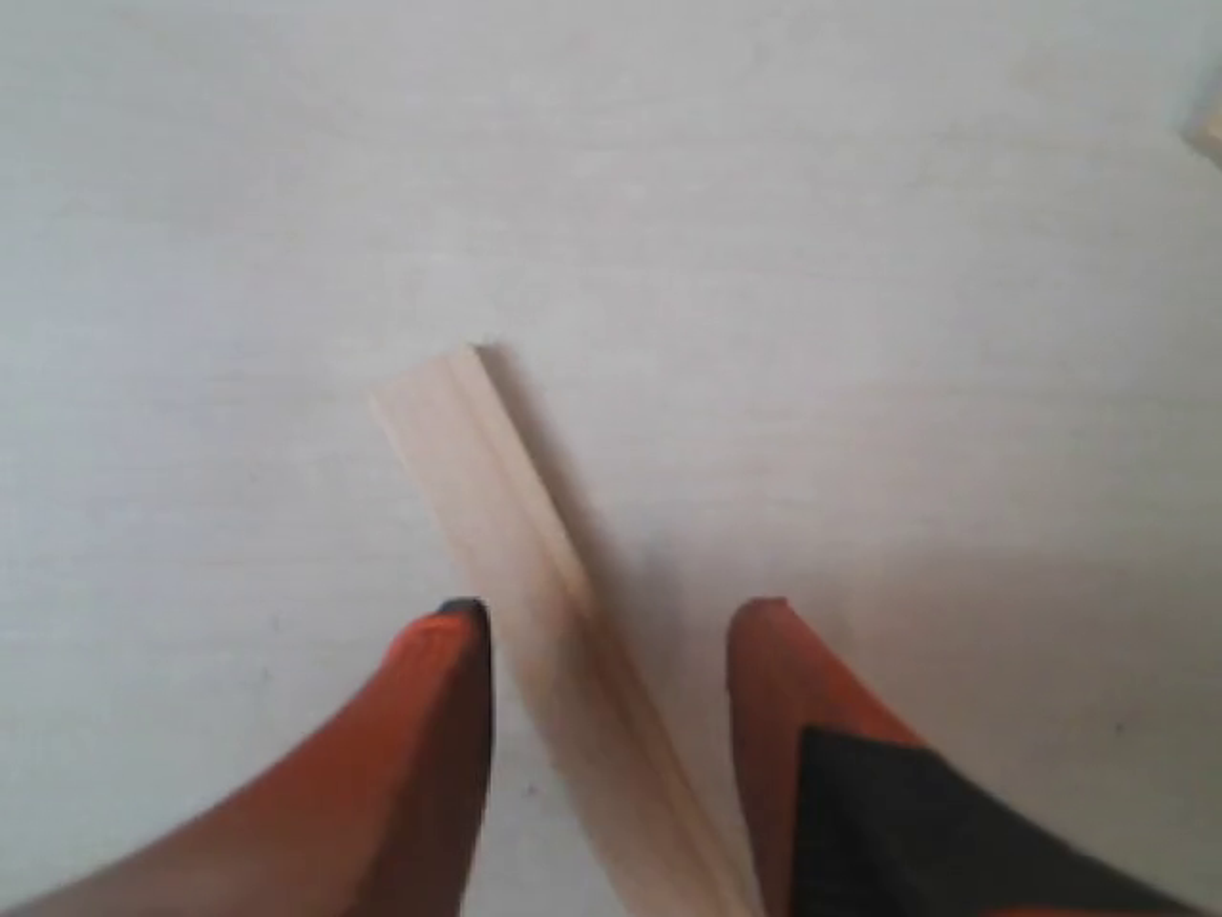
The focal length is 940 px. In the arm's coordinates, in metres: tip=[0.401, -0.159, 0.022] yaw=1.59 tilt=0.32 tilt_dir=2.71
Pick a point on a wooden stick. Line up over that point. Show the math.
Wooden stick: at (443, 415)
Where the gripper would land: (596, 612)
Error right in the image: about -0.023 m
Error up in the image: about 0.029 m
Image right, in the arm's axes = (cos(yaw), sin(yaw)) = (cos(1.59), sin(1.59)) = (-0.019, 1.000)
Image up, in the arm's axes = (-sin(yaw), cos(yaw)) = (-1.000, -0.019)
Move = error right * image right + error up * image up = -0.023 * (-0.019, 1.000) + 0.029 * (-1.000, -0.019) = (-0.029, -0.024) m
Goal = tip + move = (0.401, -0.159) + (-0.029, -0.024) = (0.372, -0.183) m
Distance to move = sqrt((-0.029)^2 + (-0.024)^2) = 0.038 m
Lined up to begin with (within 0.02 m)? 0.038 >= 0.02, so no
